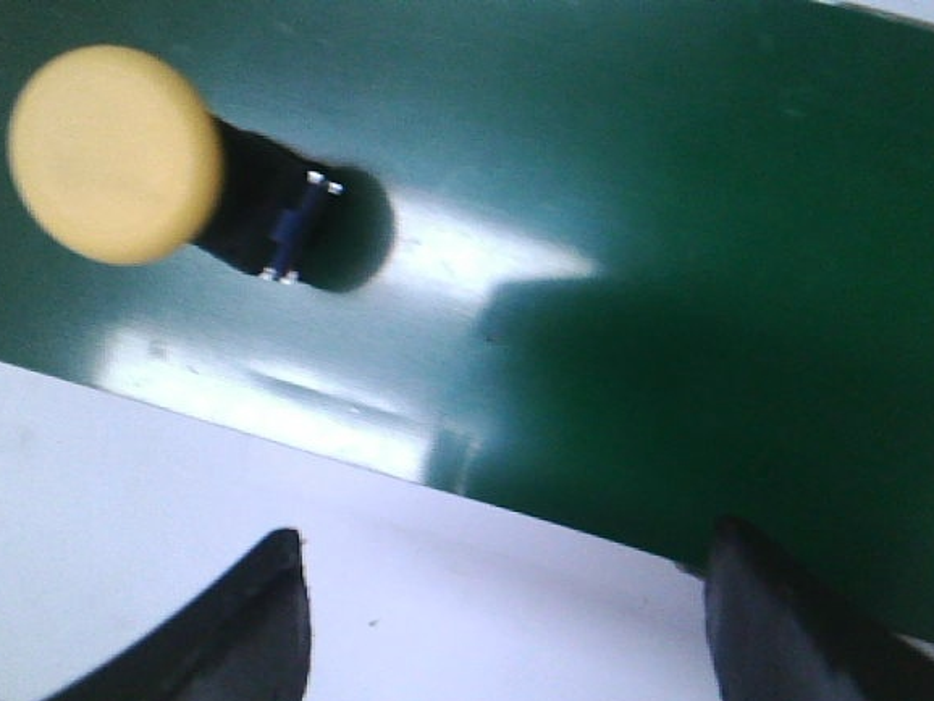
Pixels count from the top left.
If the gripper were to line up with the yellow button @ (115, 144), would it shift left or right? Left.
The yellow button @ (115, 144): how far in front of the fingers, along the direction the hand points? It's 50 mm.
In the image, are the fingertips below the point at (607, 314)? Yes.
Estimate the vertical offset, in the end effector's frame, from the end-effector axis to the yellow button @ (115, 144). You'd move 58 mm up.
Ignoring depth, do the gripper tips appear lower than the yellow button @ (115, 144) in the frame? Yes.
